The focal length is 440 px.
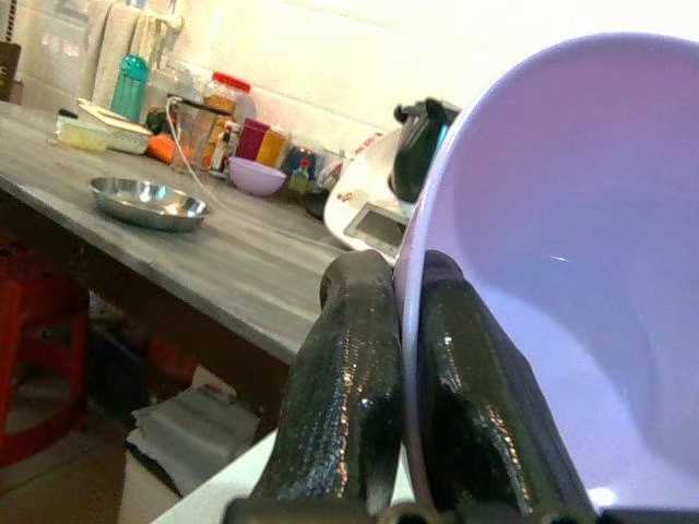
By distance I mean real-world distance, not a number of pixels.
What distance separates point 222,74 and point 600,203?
1206 millimetres

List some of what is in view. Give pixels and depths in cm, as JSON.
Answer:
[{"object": "bowl", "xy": [579, 250], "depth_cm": 13.7}]

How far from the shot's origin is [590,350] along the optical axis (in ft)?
0.451

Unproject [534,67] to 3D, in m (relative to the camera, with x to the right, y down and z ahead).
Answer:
(0.036, -0.036, 0.085)

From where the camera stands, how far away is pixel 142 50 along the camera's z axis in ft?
4.448

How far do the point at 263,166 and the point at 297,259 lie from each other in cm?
51.6

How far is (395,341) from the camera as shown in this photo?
6.5cm

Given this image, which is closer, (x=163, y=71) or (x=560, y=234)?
(x=560, y=234)

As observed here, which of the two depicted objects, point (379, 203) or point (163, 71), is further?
point (163, 71)

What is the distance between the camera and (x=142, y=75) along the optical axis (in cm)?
115.4

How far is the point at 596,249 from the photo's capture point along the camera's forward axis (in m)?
0.137

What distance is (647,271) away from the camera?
0.137 meters

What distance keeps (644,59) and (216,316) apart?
393 mm

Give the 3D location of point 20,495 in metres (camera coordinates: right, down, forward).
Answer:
(-0.688, 0.501, 0.933)

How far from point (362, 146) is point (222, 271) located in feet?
2.153

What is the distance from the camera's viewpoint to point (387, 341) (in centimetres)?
6.4

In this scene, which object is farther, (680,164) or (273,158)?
(273,158)

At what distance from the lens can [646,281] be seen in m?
0.137
